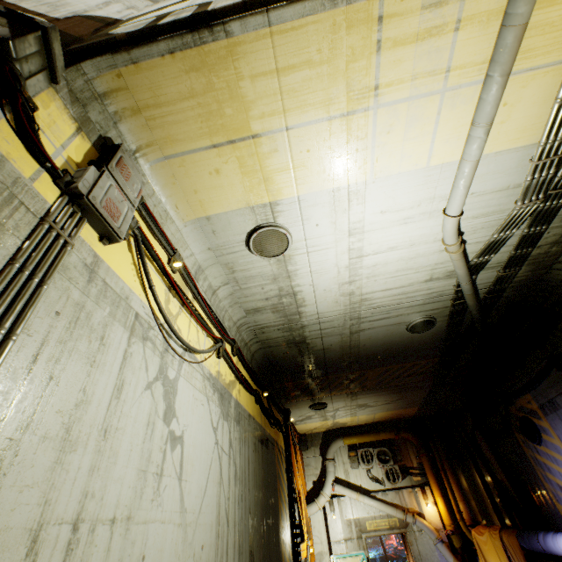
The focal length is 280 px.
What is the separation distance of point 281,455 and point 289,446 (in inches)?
93.6

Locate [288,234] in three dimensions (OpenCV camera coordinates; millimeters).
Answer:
(134, -843, 5043)

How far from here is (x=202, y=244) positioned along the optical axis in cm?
512

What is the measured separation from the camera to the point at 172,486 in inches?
131

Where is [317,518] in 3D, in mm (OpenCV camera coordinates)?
(1816, 11834, 14000)

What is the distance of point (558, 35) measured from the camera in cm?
330

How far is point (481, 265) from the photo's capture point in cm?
616

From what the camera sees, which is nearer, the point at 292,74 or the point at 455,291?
the point at 292,74

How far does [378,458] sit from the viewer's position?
48.2 ft

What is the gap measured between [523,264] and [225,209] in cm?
680

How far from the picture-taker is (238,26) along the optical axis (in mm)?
2988

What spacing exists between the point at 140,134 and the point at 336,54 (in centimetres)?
260

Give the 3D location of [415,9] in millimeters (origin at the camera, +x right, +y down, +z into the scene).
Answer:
(1445, -2913, 3012)

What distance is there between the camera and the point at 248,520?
18.2 feet

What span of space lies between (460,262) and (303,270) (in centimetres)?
323

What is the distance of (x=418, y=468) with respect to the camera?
47.6 ft

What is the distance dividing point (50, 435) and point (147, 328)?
59.5 inches

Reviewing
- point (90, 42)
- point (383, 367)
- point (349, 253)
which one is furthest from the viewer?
point (383, 367)

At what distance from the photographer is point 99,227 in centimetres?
282

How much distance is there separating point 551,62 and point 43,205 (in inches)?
230

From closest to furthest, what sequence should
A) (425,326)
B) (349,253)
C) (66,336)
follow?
(66,336) < (349,253) < (425,326)

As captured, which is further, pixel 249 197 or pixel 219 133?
pixel 249 197

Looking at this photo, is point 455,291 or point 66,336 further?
point 455,291
